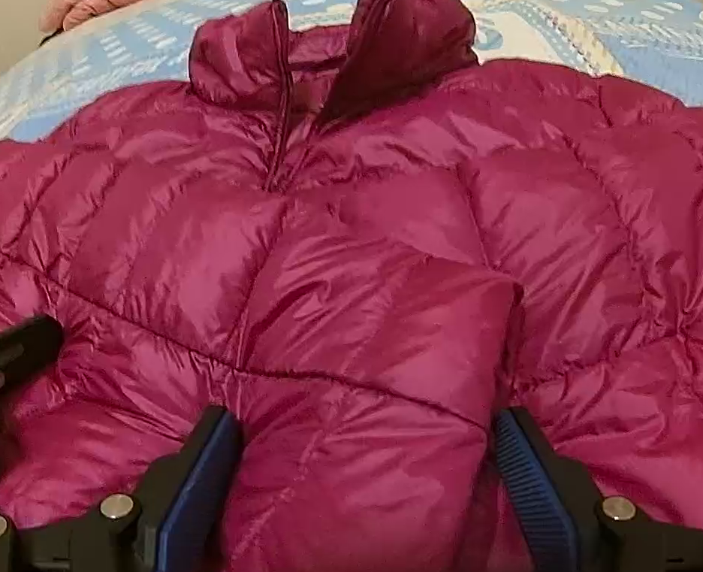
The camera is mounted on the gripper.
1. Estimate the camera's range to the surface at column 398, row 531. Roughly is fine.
8cm.
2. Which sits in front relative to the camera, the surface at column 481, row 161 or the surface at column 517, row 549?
The surface at column 517, row 549.
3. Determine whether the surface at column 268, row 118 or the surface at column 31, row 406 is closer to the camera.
The surface at column 31, row 406.
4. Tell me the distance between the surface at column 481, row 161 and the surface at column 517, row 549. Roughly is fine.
12cm.
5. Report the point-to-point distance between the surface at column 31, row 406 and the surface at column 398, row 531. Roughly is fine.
13cm.
